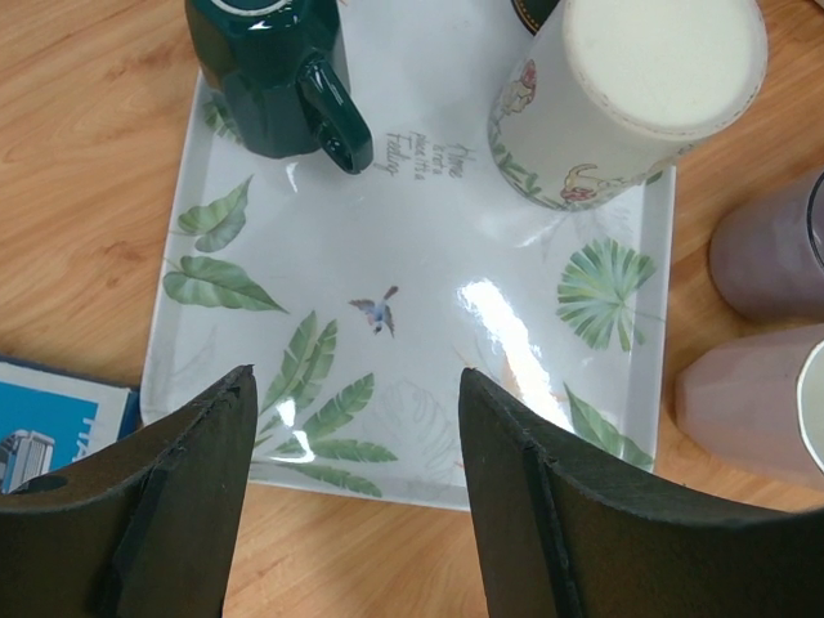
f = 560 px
- if the hand moves 80 mm straight ahead, does it still fall short of the handle at <341, 131>
Answer yes or no.
= Yes
- What's the approach-axis offset to the leaf-print tray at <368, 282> from the fingertips, in millimetres? Digits only.
= 153
- you're the gripper. is the dark green mug at <265, 41> less than 420 mm from your fingertips? Answer yes or no.
= Yes
